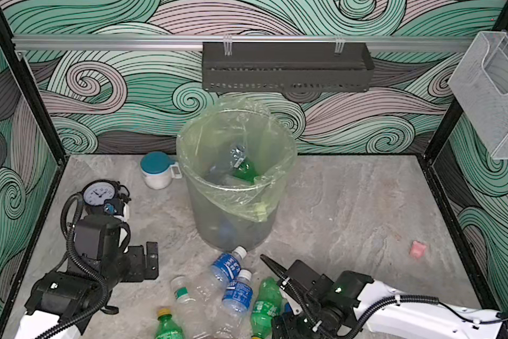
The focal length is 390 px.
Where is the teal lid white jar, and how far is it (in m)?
(158, 170), 1.093 m
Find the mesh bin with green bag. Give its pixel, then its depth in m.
(240, 215), 0.845 m
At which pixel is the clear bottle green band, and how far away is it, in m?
(194, 316), 0.894 m
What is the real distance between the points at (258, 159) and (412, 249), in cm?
46.0
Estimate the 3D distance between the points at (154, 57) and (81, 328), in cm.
73.3
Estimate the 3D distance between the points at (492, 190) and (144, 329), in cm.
93.2
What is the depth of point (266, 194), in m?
0.82
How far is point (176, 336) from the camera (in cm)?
82.3
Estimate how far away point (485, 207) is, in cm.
102.8
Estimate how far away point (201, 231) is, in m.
1.04
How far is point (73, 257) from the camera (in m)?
0.56
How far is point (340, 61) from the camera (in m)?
0.96
